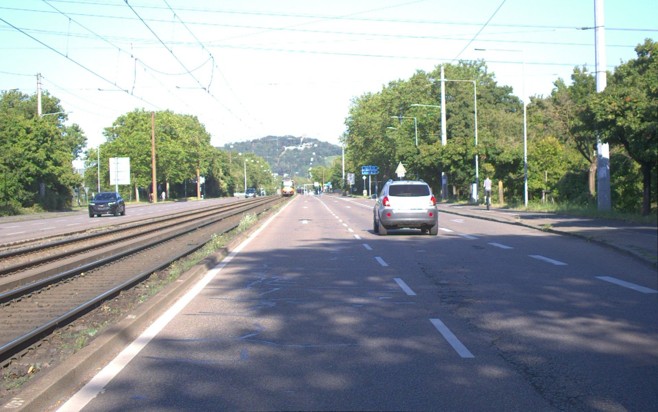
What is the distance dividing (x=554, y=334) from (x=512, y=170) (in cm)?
6074

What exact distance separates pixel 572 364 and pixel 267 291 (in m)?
7.83

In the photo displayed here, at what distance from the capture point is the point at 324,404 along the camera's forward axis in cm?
849

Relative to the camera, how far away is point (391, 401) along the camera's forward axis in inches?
340

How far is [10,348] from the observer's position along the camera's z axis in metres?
12.6

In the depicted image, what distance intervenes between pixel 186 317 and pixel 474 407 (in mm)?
6345

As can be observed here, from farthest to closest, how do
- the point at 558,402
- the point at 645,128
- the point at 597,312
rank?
the point at 645,128 > the point at 597,312 > the point at 558,402

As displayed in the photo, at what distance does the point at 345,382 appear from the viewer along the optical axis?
949 centimetres

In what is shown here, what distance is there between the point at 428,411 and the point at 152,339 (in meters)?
4.47

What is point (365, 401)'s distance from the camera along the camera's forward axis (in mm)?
8642

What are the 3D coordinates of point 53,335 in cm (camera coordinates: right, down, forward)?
(-292, 142, 1255)

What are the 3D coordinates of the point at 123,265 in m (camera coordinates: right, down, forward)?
(-4.45, 1.38, 25.70)

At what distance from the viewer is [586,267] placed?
71.5 ft

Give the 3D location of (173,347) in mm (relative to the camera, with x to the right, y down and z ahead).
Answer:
(-1495, 1410, 11427)

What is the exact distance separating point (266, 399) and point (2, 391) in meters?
2.47

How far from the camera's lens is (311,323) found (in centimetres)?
1339

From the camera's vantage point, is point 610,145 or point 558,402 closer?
point 558,402

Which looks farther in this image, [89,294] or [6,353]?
[89,294]

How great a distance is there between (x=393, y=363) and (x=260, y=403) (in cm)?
226

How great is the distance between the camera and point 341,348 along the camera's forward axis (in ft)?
37.6

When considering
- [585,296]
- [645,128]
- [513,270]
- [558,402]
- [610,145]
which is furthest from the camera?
[610,145]

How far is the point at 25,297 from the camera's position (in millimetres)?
17384

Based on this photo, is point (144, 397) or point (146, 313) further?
point (146, 313)
